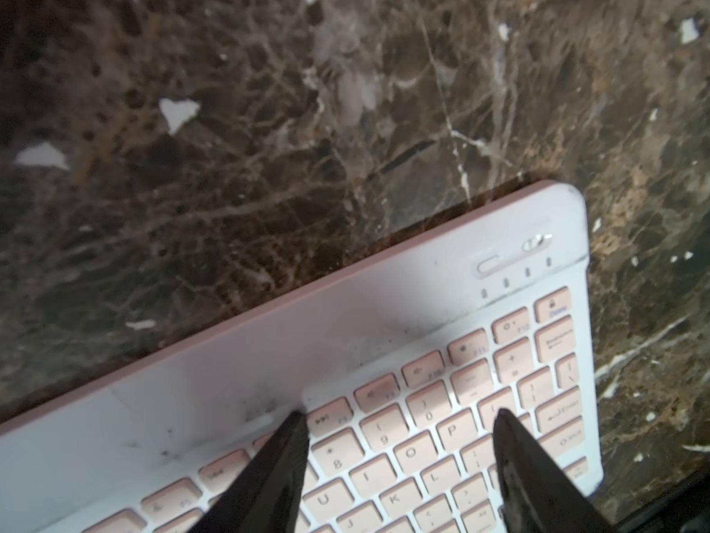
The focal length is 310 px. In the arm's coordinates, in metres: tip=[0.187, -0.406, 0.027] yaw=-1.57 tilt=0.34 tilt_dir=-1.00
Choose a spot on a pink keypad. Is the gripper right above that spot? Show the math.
Pink keypad: pixel (392, 319)
Spot straight below the gripper: (393, 410)
Offset right in the image ≈ 0.000 m
Offset up in the image ≈ 0.031 m
Image right, in the arm's axes = (cos(yaw), sin(yaw)) = (cos(-1.57), sin(-1.57)) = (0.001, -1.000)
Image up, in the arm's axes = (-sin(yaw), cos(yaw)) = (1.000, 0.001)
Move = offset right × image right + offset up × image up = 0.000 × (0.001, -1.000) + 0.031 × (1.000, 0.001) = (0.031, 0.000) m
Target = tip + move = (0.187, -0.406) + (0.031, 0.000) = (0.218, -0.406) m
Length of the move = √(0.031² + 0.000²) = 0.031 m
Lined up (within 0.02 m)? 0.031 ≥ 0.02, so no
